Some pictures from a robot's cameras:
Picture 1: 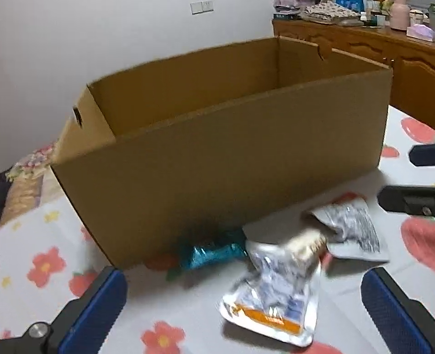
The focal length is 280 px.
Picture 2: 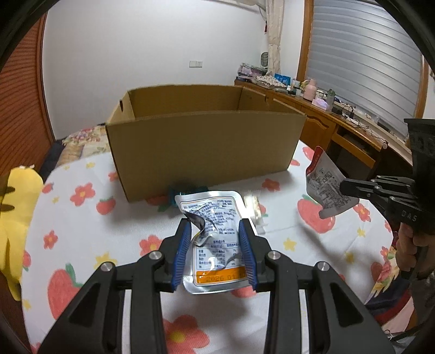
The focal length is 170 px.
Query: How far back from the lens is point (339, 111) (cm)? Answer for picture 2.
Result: 118.3 cm
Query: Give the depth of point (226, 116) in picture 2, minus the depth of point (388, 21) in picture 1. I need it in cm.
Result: -113.9 cm
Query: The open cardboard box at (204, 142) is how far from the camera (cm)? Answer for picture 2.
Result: 20.4 cm
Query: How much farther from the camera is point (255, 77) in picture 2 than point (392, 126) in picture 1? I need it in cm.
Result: 131.6 cm
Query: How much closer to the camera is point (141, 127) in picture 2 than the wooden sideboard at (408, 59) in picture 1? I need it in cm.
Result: 92.6 cm
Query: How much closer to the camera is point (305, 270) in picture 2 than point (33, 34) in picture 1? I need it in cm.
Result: 135.1 cm
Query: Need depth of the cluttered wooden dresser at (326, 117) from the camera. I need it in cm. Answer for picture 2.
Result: 107.8 cm
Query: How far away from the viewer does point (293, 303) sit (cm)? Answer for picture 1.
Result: 17.9 cm
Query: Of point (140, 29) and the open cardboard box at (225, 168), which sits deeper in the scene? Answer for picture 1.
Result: point (140, 29)
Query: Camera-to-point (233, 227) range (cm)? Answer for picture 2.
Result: 12.2 cm
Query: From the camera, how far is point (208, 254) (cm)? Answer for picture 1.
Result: 21.5 cm
